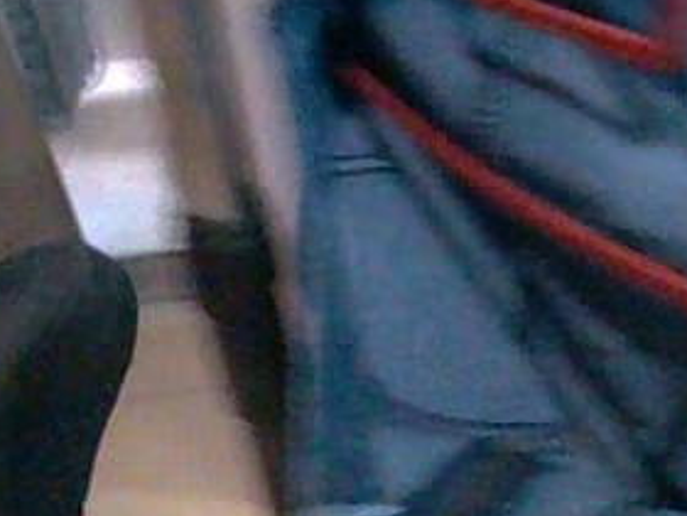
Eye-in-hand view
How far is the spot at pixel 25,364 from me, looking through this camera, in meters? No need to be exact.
The spot at pixel 25,364 sits about 0.08 m away.

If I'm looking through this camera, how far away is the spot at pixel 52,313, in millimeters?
Roughly 81 mm.

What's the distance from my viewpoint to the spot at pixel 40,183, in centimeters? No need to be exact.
Close to 109 cm.

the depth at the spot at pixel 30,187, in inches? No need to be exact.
Maybe 43 in.

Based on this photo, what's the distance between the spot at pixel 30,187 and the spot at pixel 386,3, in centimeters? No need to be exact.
Straight line: 89 cm.

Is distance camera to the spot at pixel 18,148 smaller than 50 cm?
no

